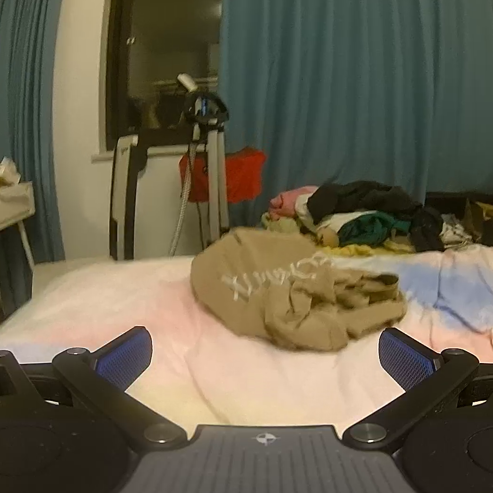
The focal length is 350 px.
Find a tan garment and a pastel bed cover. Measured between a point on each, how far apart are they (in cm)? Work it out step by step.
Tan garment: pixel (266, 284), depth ≈ 55.8 cm
Pastel bed cover: pixel (206, 374), depth ≈ 39.3 cm
Gap in the image plane ≈ 11.5 cm
Depth gap = 55.8 - 39.3 = 16.5 cm
Straight-line distance = √(gap in the image plane² + depth gap²) = √(11.5² + 16.5²) = 20.1 cm
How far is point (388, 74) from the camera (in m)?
1.670
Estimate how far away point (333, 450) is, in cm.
5.5
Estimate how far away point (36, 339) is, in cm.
41.6
